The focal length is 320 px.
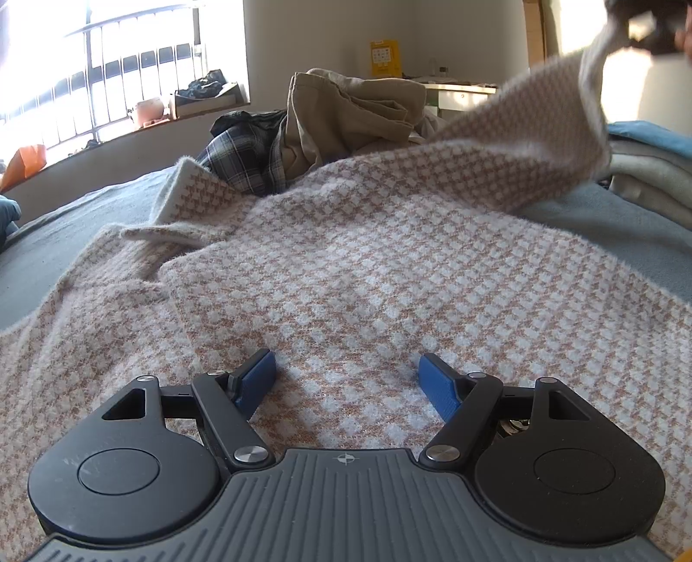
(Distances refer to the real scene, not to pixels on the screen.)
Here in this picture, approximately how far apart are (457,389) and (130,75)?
2.337m

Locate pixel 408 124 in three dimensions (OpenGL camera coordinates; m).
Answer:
(0.065, 0.172, -0.313)

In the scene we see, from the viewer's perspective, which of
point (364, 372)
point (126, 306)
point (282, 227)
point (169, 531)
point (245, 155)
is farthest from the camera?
point (245, 155)

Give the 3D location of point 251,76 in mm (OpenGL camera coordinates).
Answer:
(-485, 1048, -1331)

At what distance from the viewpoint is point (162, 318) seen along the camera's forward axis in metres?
0.173

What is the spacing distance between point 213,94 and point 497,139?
164.7cm

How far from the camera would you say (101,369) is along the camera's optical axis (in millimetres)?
140

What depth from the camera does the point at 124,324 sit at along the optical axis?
0.166m

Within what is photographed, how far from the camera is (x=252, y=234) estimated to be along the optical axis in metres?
0.254

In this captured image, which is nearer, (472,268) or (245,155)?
(472,268)

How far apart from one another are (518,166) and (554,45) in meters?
1.641

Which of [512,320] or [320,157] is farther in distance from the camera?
[320,157]

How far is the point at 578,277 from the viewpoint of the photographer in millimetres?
180

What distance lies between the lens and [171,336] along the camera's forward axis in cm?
16.0

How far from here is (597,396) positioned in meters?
0.114

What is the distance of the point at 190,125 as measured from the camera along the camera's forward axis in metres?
1.251

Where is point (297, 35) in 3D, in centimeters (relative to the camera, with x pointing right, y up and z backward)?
(-26.6, 133.5, -134.3)

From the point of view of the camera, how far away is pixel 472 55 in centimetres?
145.9

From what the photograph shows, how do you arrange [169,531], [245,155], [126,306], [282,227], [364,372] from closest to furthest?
[169,531], [364,372], [126,306], [282,227], [245,155]

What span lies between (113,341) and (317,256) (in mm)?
150

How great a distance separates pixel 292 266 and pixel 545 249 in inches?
7.21

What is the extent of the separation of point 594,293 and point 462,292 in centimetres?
9.6

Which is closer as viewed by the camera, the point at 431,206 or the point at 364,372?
the point at 364,372
